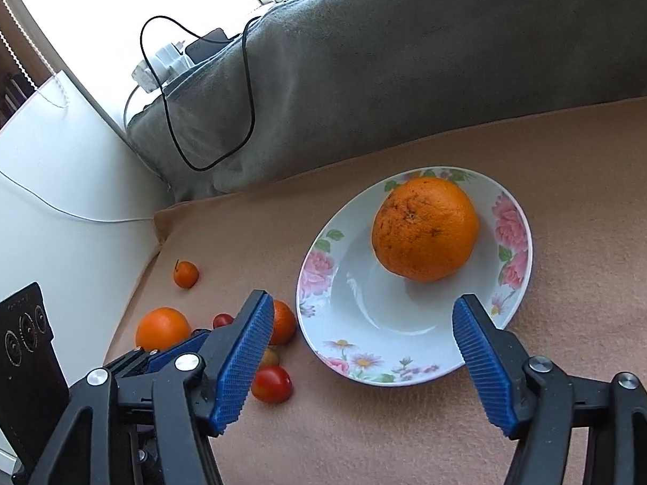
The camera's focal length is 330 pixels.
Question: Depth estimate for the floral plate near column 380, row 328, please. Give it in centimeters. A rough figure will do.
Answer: Its depth is about 23 centimeters.

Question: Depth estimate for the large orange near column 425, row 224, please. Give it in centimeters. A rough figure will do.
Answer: Its depth is about 20 centimeters.

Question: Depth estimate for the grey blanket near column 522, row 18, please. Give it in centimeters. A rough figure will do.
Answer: Its depth is about 20 centimeters.

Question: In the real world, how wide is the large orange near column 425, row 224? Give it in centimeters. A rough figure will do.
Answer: 7 centimeters

